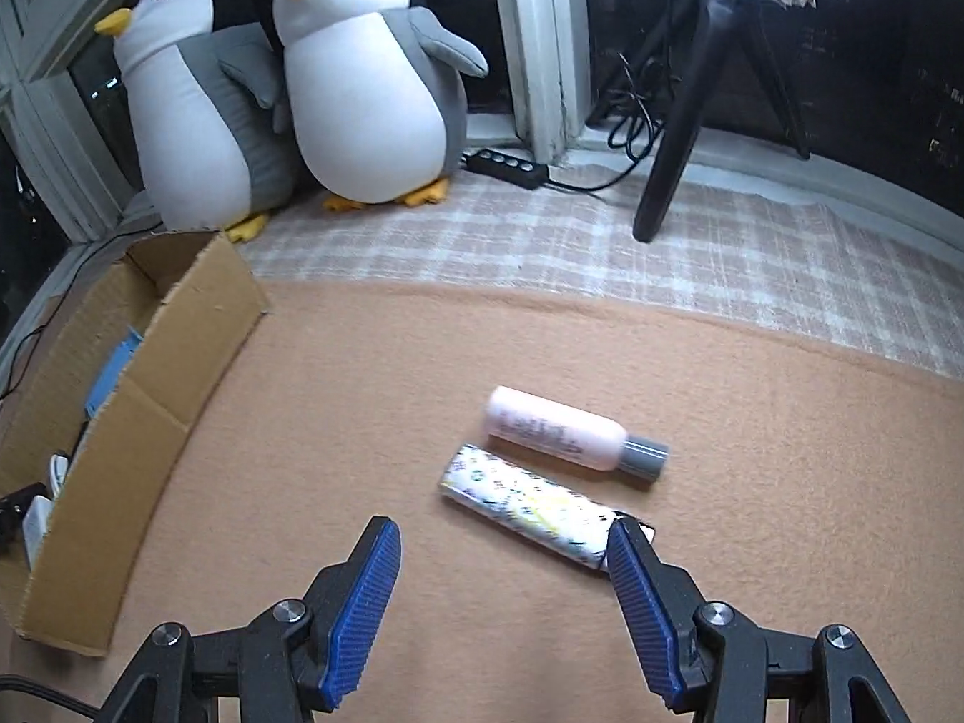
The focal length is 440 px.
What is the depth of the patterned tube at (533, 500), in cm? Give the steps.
Real size: about 2.3 cm
Opposite edges: (518, 535), (544, 478)
Size in the image = sqrt((544 - 518)^2 + (535 - 478)^2) = 63 px
Distance from the camera = focal length * real size / size in the image = 440 * 2.3 / 63 = 16.1 cm
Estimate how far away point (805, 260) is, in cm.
22.3
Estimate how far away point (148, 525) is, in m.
0.183
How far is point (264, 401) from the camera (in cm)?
21.4
